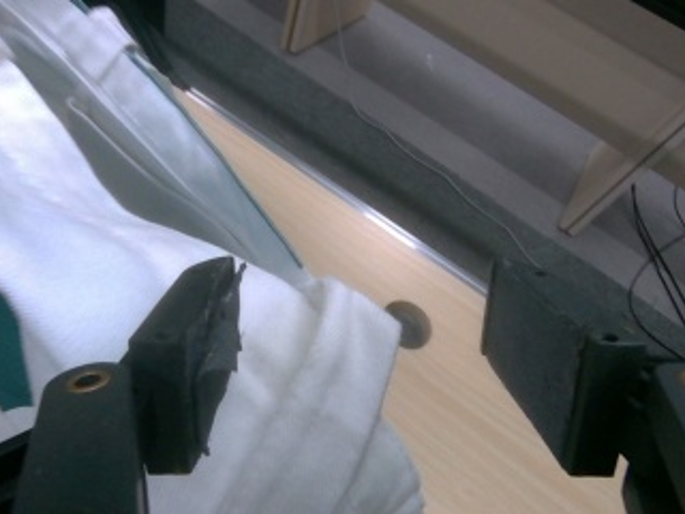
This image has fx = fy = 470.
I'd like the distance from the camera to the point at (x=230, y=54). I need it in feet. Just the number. 5.1
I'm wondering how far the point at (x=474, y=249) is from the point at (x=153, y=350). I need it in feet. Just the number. 4.5
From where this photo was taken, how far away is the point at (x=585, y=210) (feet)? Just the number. 4.8
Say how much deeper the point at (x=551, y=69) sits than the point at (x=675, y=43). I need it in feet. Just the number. 0.6
